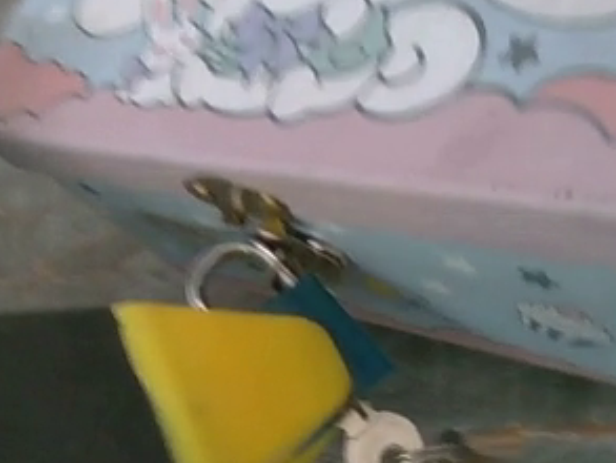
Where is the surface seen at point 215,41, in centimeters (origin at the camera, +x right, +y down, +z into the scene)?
(-1.8, -3.5, 15.8)

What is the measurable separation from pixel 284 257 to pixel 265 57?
0.04 meters

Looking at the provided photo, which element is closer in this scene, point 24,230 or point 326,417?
point 326,417

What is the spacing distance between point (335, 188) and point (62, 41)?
0.288 feet

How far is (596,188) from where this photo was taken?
0.10 meters

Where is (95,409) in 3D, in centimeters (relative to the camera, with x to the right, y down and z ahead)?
(-3.3, 2.7, 12.3)

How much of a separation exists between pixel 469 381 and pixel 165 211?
87 millimetres

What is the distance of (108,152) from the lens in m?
0.16

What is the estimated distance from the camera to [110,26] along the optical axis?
17.8 centimetres

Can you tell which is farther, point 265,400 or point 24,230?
point 24,230

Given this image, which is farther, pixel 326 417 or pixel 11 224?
pixel 11 224

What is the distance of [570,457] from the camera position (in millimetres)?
185

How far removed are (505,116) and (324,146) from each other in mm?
29

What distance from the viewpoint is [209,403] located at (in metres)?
0.12

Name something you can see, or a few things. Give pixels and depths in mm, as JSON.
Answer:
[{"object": "key", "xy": [387, 443], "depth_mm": 143}]

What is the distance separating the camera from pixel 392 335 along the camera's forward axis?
0.22 metres

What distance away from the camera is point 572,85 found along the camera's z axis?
11.2 cm

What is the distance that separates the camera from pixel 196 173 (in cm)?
14.8
